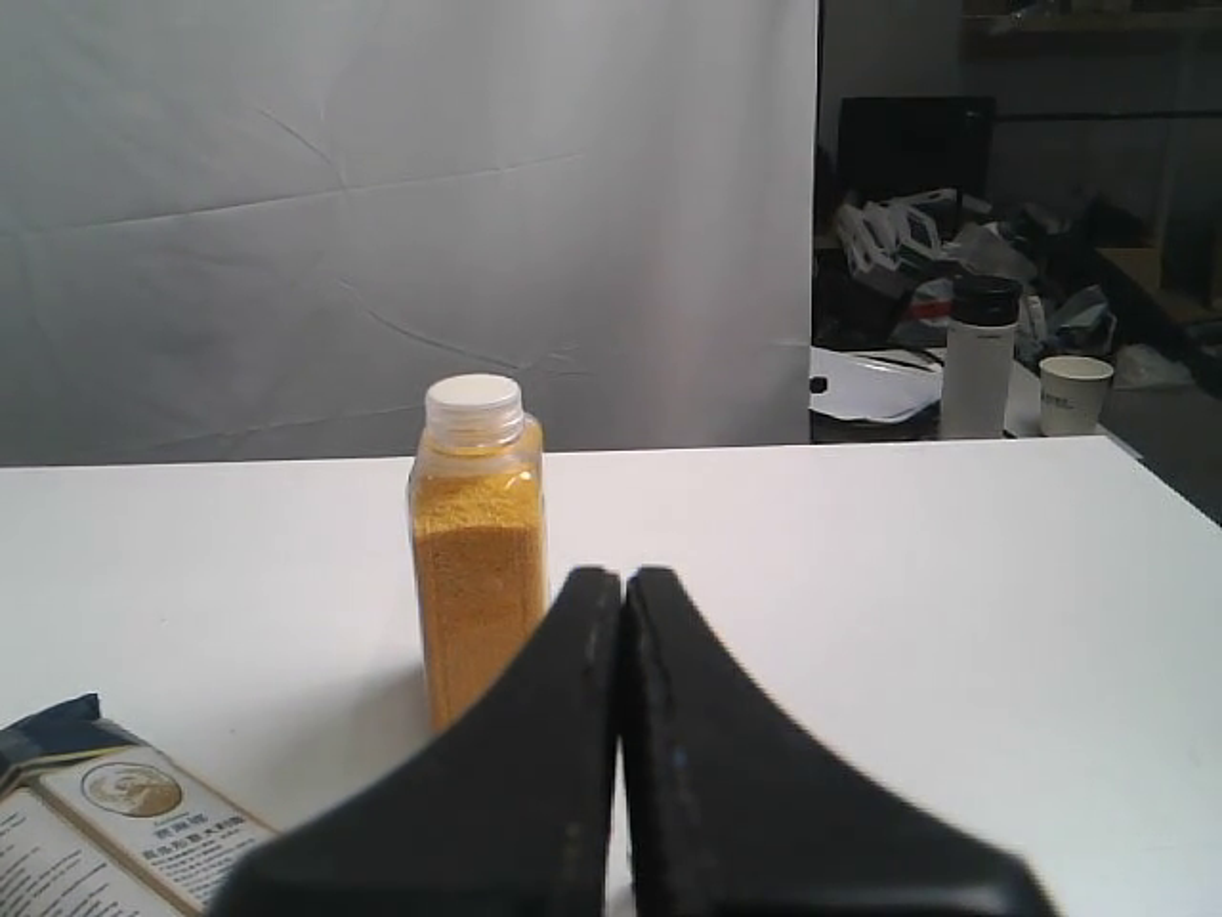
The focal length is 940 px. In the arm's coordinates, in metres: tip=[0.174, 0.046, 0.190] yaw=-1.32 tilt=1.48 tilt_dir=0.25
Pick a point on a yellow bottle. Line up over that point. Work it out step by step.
Yellow bottle: pixel (476, 547)
Going straight down, the gripper lands: below the picture
Offset right in the picture ~ -0.054 m
Offset up in the picture ~ 0.222 m
Picture right, in the arm's axes = (cos(yaw), sin(yaw)) = (cos(-1.32), sin(-1.32)) = (0.248, -0.969)
Picture up, in the arm's axes = (-sin(yaw), cos(yaw)) = (0.969, 0.248)
Move = offset right * picture right + offset up * picture up = -0.054 * (0.248, -0.969) + 0.222 * (0.969, 0.248) = (0.202, 0.107) m
Goal = tip + move = (0.174, 0.046) + (0.202, 0.107) = (0.376, 0.153) m
Length of the move = sqrt(0.202**2 + 0.107**2) = 0.229 m
Lined up before moving (within 0.02 m)? 0.229 >= 0.02, so no
